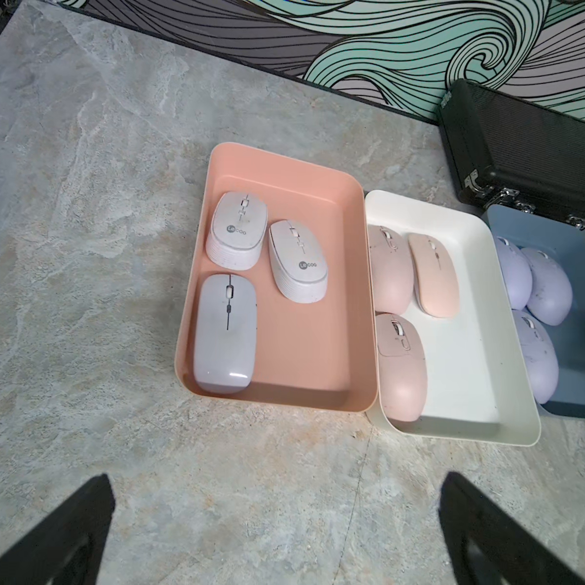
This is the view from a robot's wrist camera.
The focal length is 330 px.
If we only count the gripper's forward direction, how far is the white mouse at (224, 338) from the fingertips?
Options: 0.109 m | 0.187 m
0.187 m
Does the white mouse at (224, 338) appear on the left or right relative to the tool tip?
Options: left | right
left
